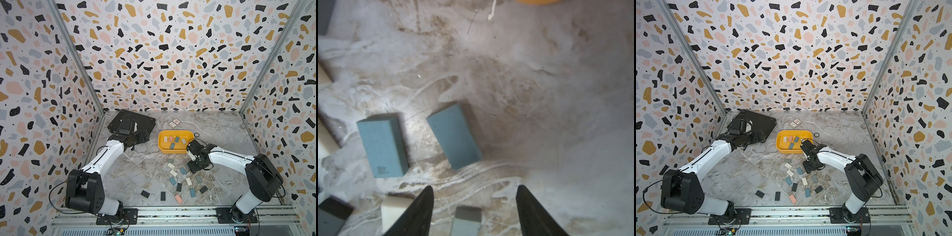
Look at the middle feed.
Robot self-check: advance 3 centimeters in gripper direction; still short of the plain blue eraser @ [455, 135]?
no

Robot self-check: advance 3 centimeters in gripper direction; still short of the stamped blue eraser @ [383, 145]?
no

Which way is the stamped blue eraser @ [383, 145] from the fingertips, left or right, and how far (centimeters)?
left 6.8

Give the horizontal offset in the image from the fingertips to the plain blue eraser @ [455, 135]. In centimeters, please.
left 1.5

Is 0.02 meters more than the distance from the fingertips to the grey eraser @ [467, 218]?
no

